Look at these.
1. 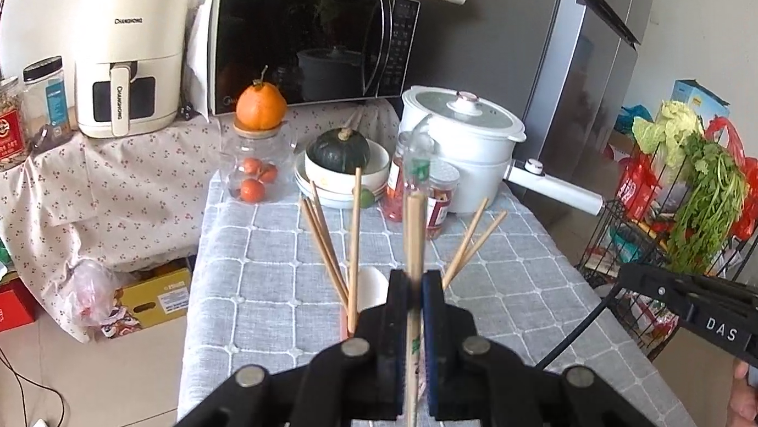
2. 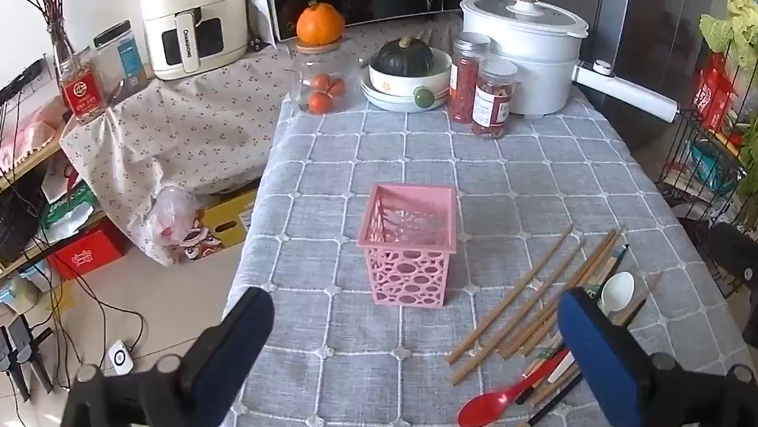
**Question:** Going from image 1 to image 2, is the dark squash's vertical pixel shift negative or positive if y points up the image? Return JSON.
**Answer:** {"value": "positive"}

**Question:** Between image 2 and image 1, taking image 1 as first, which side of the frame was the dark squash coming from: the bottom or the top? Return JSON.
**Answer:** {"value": "the bottom"}

